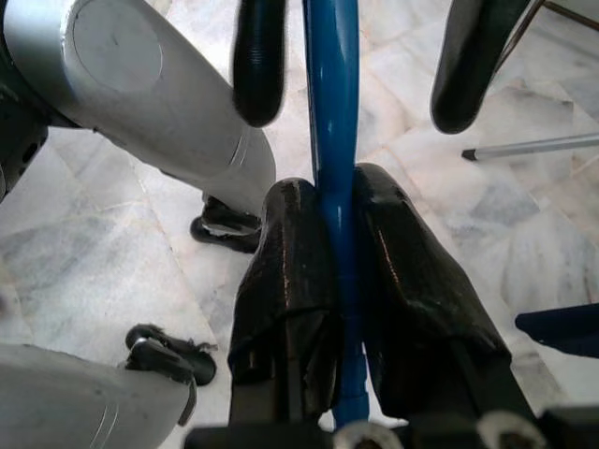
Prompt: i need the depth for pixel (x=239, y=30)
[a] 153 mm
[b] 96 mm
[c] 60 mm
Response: b

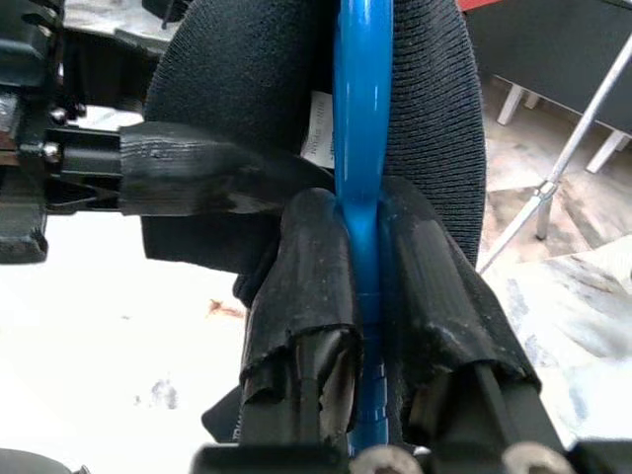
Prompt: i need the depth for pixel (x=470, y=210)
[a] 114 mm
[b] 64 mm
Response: a

